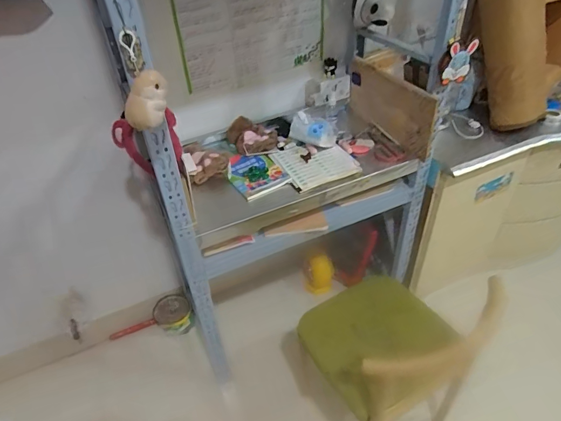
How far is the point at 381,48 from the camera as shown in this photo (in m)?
1.33

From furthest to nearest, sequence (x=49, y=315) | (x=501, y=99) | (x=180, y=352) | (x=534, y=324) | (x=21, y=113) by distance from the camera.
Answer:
(x=534, y=324)
(x=180, y=352)
(x=49, y=315)
(x=501, y=99)
(x=21, y=113)

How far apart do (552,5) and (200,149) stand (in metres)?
1.32

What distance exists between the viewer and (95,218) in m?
1.39

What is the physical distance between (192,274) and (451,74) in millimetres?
841

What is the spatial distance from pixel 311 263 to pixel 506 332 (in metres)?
1.00

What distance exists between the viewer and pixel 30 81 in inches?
41.39

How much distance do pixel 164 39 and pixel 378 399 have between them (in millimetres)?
1030

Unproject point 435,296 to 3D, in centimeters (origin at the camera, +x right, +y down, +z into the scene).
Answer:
(67.5, 37.4, 179.0)

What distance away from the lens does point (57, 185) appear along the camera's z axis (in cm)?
128.5

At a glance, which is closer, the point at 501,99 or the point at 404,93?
the point at 404,93

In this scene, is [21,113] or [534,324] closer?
[21,113]

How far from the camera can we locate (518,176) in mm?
1437

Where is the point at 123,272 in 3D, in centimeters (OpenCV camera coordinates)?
(-60.0, 23.5, 150.0)

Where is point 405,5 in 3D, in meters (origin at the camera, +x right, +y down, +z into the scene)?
(0.422, -0.694, 1.380)

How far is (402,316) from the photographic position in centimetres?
112.3

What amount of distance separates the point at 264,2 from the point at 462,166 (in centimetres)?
75.1

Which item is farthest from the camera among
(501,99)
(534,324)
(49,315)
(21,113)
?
(534,324)

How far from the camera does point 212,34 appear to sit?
1.15 m

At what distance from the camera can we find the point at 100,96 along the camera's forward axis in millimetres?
1112

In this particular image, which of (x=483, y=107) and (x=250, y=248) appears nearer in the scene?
(x=250, y=248)

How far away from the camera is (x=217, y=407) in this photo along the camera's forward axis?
1462 millimetres

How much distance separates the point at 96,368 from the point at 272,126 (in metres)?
1.17
